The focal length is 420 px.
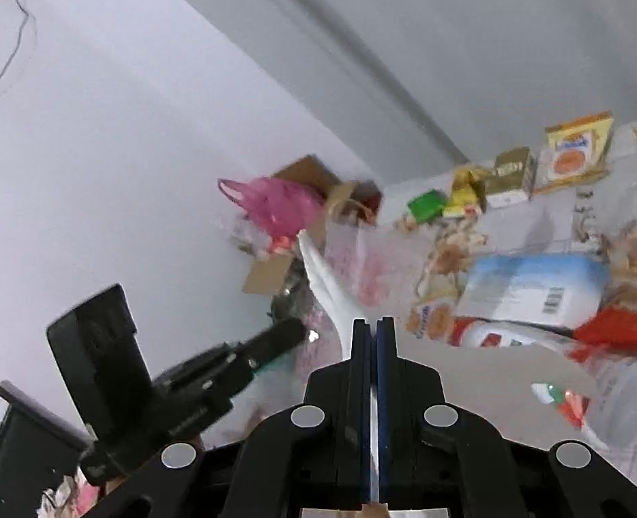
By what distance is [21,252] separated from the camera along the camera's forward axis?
4.143ft

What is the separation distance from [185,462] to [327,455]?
2.6 cm

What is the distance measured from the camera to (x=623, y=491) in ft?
0.16

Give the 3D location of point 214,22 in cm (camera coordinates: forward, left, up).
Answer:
(109.0, 32.9, 68.6)

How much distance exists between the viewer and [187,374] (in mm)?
240

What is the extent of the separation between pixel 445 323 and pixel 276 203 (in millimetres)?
1052

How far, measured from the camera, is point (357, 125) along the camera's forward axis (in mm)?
1305

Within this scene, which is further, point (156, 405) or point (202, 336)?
point (202, 336)

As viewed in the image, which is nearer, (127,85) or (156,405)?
(156,405)

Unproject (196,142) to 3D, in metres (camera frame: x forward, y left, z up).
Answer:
(1.544, 0.479, 0.437)

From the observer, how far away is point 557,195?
1.325ft

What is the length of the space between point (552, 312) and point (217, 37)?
3.911 ft

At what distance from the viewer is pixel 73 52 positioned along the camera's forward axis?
132.0 centimetres

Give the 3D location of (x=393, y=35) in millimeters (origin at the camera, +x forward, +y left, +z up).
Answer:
(1071, -197, 631)

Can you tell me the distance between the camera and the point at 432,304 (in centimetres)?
46.9

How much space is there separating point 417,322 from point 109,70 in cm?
153.2

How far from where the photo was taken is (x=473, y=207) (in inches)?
20.32

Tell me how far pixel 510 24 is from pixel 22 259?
1.70m

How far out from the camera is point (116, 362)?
24.5 centimetres

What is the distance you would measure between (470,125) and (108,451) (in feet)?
4.08

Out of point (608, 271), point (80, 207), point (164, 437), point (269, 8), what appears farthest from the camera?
point (80, 207)

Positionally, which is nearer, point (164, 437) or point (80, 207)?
point (164, 437)

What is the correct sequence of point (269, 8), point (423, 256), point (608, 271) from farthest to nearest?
point (269, 8), point (423, 256), point (608, 271)
